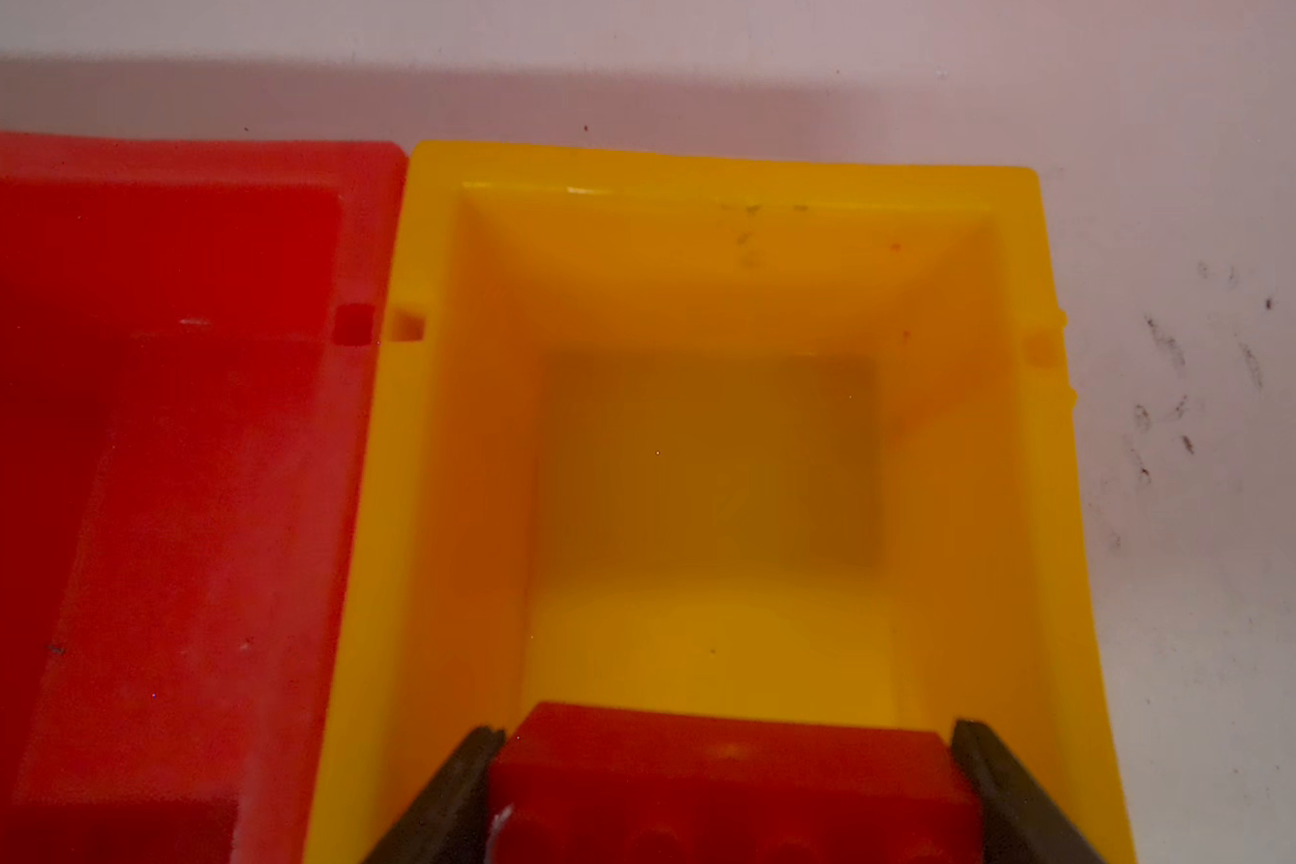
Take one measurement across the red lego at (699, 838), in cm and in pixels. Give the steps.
Real size ≈ 5.7 cm
Edges: (490, 838), (981, 838)
Apparent size = 981 − 490 = 491 px
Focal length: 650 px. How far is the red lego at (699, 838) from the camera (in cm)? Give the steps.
Distance from the camera = focal length × real size ÷ apparent size = 650 × 5.7 ÷ 491 = 7.5 cm
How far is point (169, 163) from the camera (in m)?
0.121
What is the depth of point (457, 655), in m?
0.126
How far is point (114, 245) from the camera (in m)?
0.139
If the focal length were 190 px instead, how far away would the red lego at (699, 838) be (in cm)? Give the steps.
Distance from the camera = focal length × real size ÷ apparent size = 190 × 5.7 ÷ 491 = 2.2 cm
